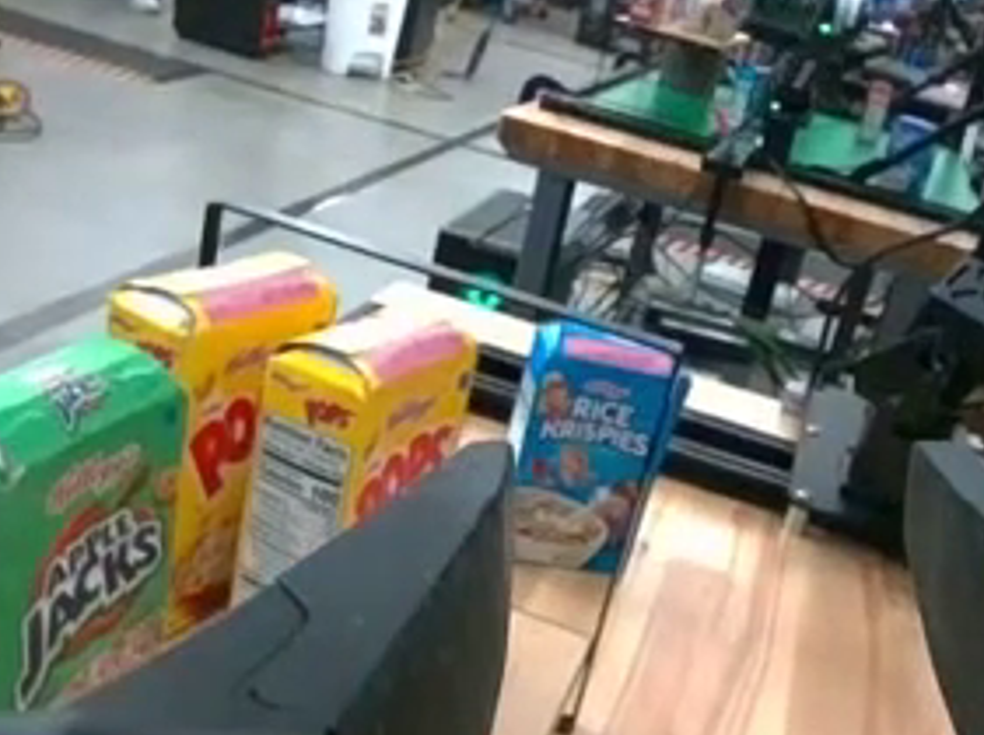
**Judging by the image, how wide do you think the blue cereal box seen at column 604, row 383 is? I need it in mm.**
77 millimetres

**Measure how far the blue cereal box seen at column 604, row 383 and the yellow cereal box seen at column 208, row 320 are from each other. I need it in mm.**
230 millimetres

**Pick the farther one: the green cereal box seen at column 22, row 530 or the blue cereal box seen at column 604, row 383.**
the blue cereal box

